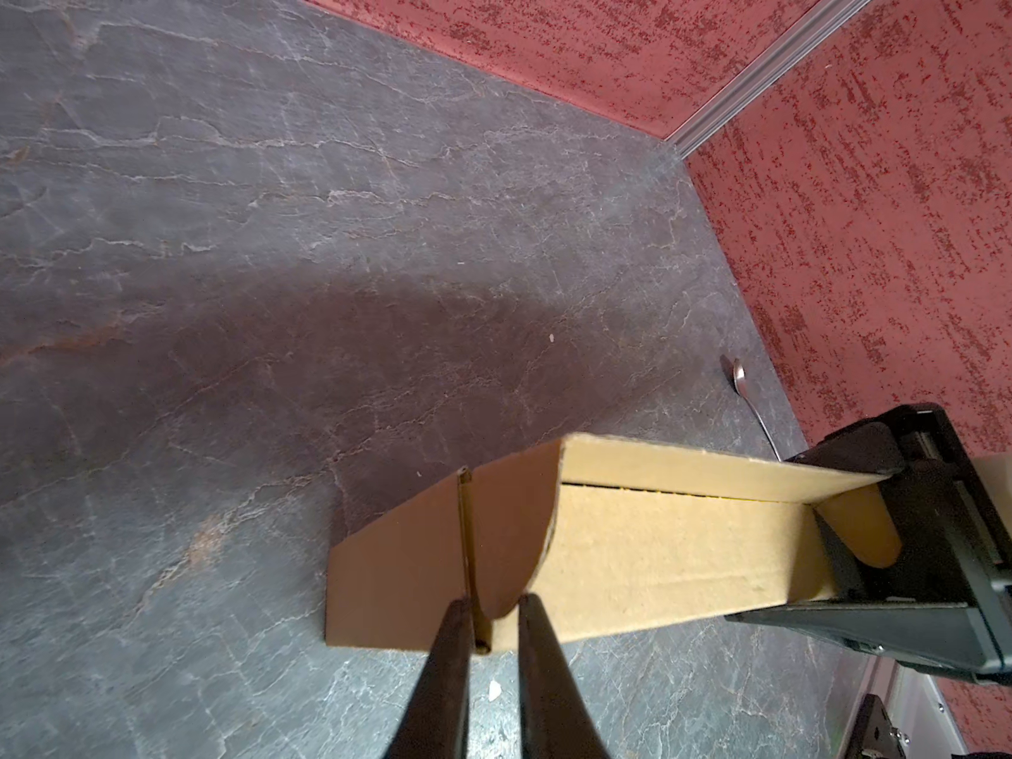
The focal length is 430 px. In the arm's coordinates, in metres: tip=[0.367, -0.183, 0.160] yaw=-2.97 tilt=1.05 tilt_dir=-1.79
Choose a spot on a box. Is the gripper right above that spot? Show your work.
Box: pixel (647, 552)
Where the gripper would land: (392, 619)
Gap right in the image ≈ 0.066 m
Gap up in the image ≈ 0.018 m
Image right, in the arm's axes = (cos(yaw), sin(yaw)) = (cos(-2.97), sin(-2.97)) = (-0.985, -0.171)
Image up, in the arm's axes = (-sin(yaw), cos(yaw)) = (0.171, -0.985)
Move = gap right × image right + gap up × image up = 0.066 × (-0.985, -0.171) + 0.018 × (0.171, -0.985) = (-0.062, -0.029) m
Goal = tip + move = (0.367, -0.183) + (-0.062, -0.029) = (0.305, -0.212) m
Length of the move = √((-0.062)² + (-0.029)²) = 0.068 m
Lined up (within 0.02 m)? 0.068 ≥ 0.02, so no
